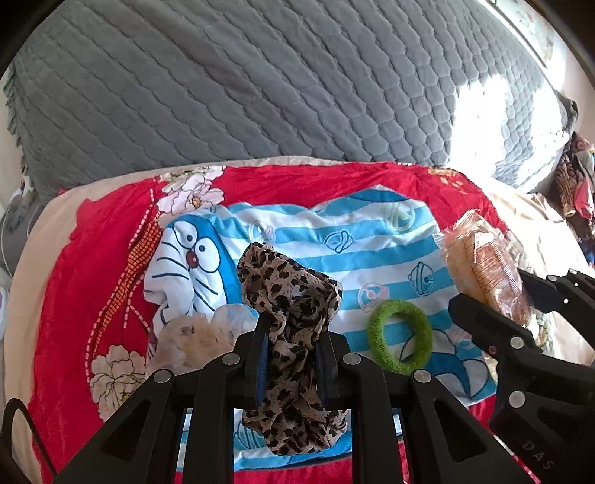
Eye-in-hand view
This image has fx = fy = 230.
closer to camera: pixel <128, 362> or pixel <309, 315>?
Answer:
Pixel <309, 315>.
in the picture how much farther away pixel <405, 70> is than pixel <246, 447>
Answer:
15.9 cm.
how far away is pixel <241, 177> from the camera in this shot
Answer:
33.2 cm.
